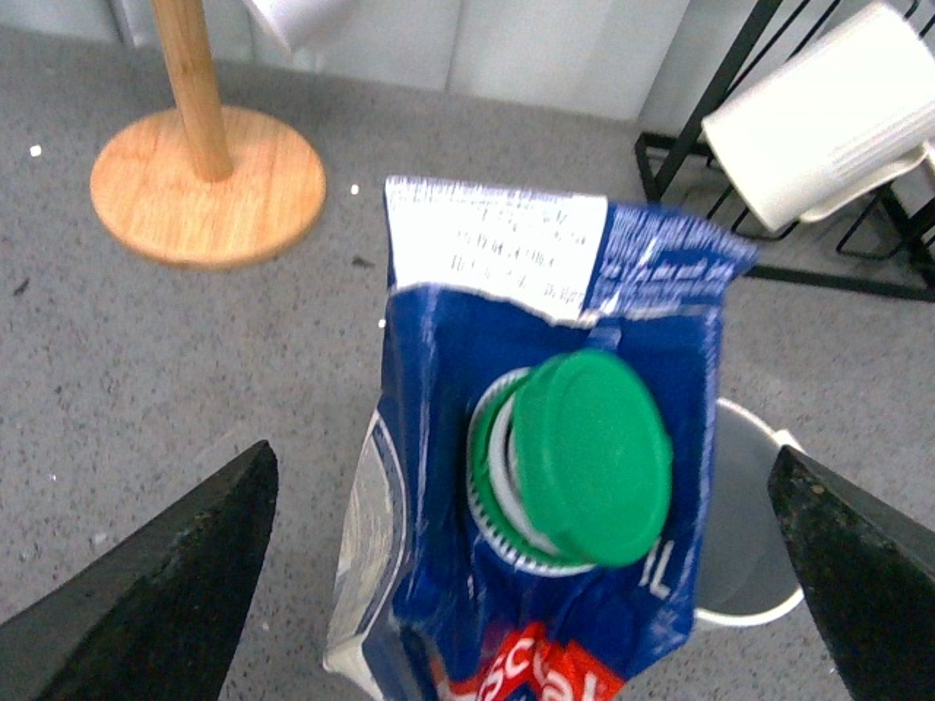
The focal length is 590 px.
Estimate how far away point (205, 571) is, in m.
0.08
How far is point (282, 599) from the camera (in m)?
0.24
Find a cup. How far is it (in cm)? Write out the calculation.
Pixel: (839, 123)
Edge pixels: (792, 59), (877, 185)
Size in the image = √((877 - 792)² + (185 - 59)²) = 152 px
Real size ≈ 8.5 cm
Depth = focal length · real size / size in the image = 590 · 8.5 / 152 = 33.0 cm
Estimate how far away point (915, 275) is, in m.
0.45
